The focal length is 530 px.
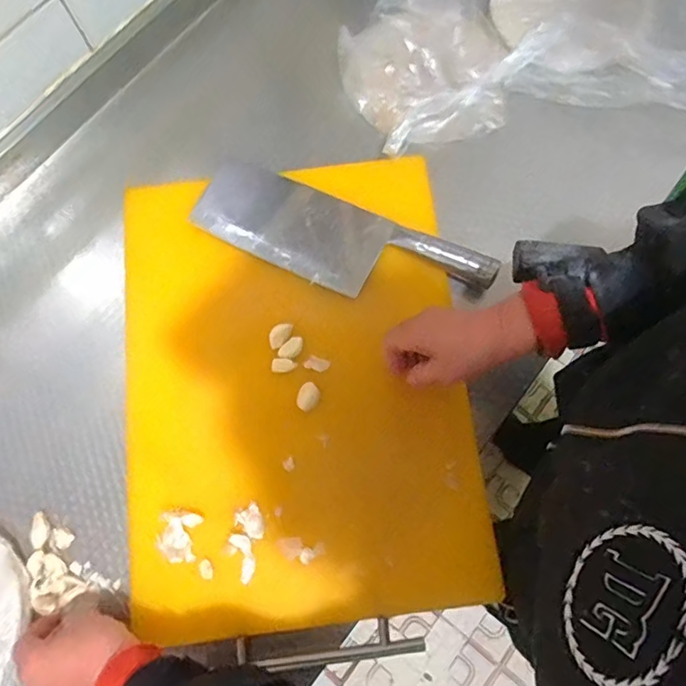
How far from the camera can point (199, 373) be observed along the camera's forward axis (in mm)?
530

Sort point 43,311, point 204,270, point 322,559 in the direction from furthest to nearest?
point 43,311 → point 204,270 → point 322,559

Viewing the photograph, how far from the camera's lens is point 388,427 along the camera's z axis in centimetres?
51.4

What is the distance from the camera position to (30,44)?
54.3cm

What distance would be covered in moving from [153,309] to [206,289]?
0.187 ft

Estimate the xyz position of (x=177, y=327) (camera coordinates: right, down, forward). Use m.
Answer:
(-0.169, -0.016, 0.539)

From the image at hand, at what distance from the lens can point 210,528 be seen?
0.486 metres

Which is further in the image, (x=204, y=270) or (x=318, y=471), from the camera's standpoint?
(x=204, y=270)

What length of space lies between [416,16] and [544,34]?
14.7 cm

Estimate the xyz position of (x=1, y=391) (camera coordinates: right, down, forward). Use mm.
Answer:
(-379, 54, 587)

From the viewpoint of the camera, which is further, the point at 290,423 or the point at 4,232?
the point at 4,232

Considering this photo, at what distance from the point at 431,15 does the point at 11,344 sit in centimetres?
61.1

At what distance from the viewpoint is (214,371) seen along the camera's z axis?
531mm

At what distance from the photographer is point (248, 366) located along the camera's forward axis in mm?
534

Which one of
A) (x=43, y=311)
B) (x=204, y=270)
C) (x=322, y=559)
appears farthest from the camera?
(x=43, y=311)

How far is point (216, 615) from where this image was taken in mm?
470

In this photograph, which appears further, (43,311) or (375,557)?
(43,311)

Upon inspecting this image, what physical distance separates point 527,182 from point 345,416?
33.2 centimetres

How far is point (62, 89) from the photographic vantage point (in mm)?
591

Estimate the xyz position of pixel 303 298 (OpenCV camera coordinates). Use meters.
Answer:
(-0.041, -0.046, 0.550)

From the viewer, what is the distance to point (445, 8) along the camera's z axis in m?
0.612

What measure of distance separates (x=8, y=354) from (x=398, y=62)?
0.542 m

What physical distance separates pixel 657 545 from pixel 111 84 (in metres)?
0.696
